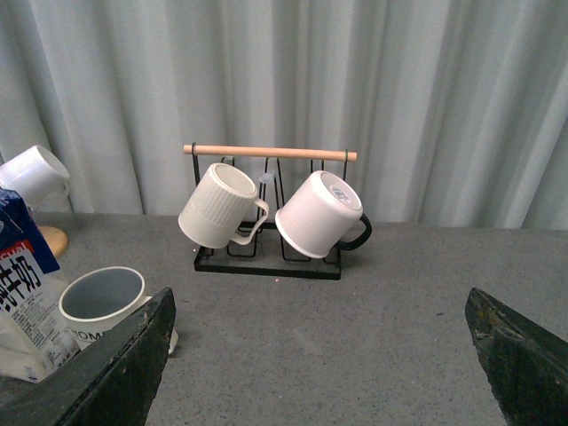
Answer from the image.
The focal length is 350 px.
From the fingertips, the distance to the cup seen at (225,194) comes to 14.5 in.
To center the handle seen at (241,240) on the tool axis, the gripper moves 2.9 in left and 8.7 in down.
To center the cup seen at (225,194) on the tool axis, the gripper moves 3.3 in left and 5.3 in down.
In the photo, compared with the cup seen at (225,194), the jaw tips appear lower.
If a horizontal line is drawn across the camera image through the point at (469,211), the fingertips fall below it.
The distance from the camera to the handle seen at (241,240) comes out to 20.6 in.
